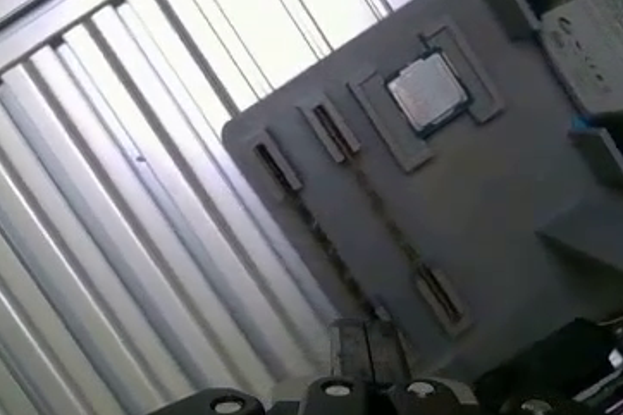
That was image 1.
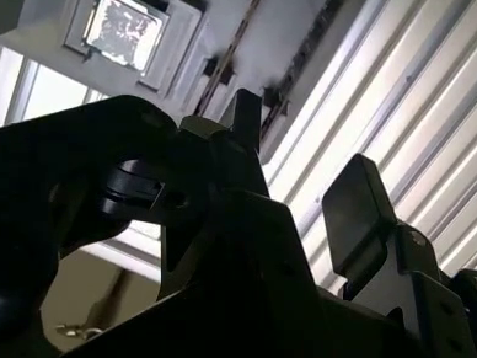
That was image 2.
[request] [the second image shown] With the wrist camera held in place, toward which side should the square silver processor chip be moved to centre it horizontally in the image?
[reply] right
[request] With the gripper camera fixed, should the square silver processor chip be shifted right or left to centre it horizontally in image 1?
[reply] left
